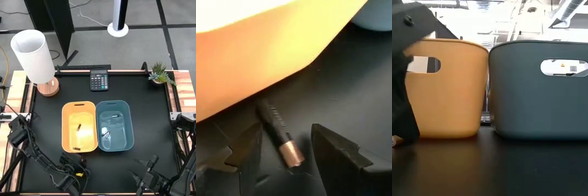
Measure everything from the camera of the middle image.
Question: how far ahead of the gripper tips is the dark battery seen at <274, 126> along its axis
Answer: Looks like 0.4 inches.

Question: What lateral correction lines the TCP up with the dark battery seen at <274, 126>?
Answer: About 0.3 inches left, I think.

